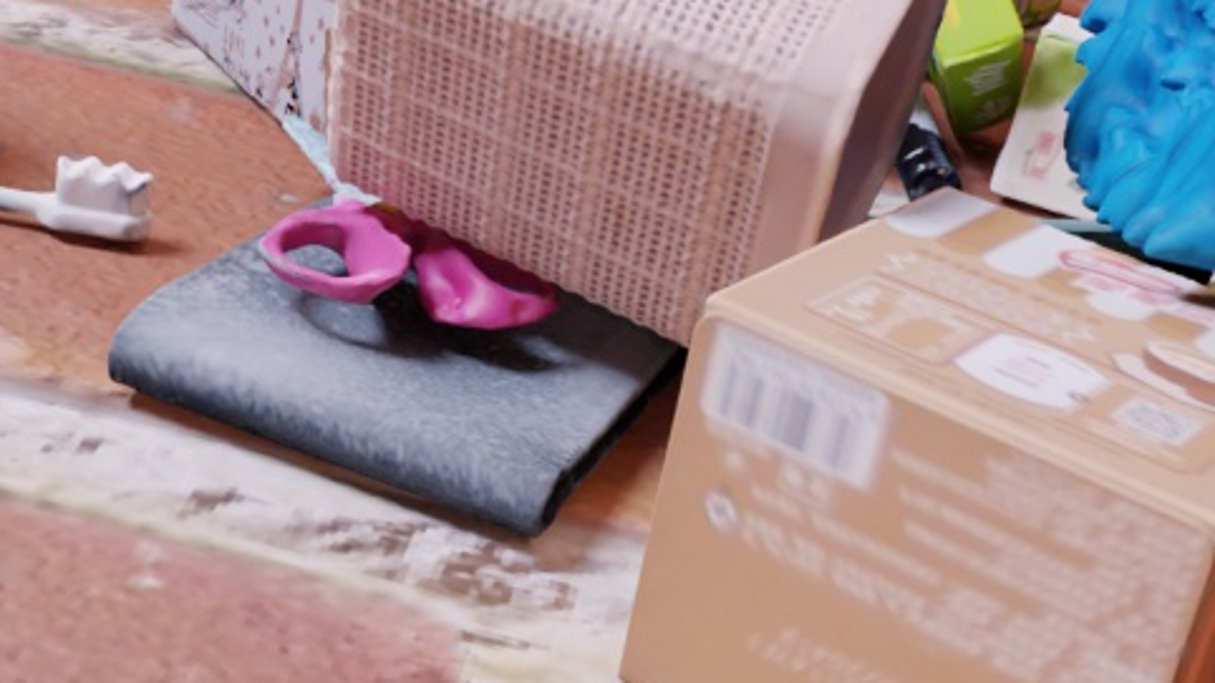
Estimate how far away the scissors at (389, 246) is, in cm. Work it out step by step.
Edges: (298, 211), (530, 326)
Physical size across the view ≈ 6.0 cm
Size in the image = √((530 - 298)² + (326 - 211)²) = 259 px
Focal length ≈ 2310 px
Distance from the camera = focal length × physical size / size in the image = 2310 × 6.0 / 259 = 53.5 cm
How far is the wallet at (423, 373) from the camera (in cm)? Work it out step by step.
Edges: (159, 289), (603, 454)
Physical size across the view ≈ 10.3 cm
Size in the image = √((603 - 159)² + (454 - 289)²) = 474 px
Distance from the camera = focal length × physical size / size in the image = 2310 × 10.3 / 474 = 50.2 cm
